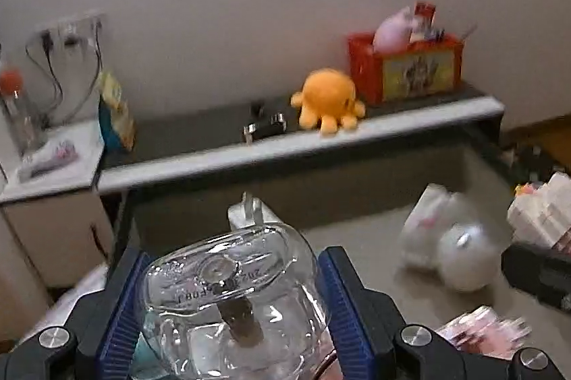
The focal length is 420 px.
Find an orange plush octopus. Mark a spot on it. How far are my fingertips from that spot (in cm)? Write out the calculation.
Where the fingertips would meet: pixel (229, 257), depth ≈ 13.1 cm
Orange plush octopus: pixel (328, 103), depth ≈ 103.9 cm
Ahead = object depth - fingertip depth = 103.9 - 13.1 = 90.8 cm
Right of the fingertips ≈ 25.0 cm
Down from the fingertips ≈ -15.3 cm
Total distance = sqrt(ahead^2 + right^2 + down^2) = sqrt(90.8^2 + 25.0^2 + (-15.3)^2) = 95.4 cm
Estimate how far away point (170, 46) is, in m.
1.218
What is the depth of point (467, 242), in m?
0.209
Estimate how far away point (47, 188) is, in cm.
98.0
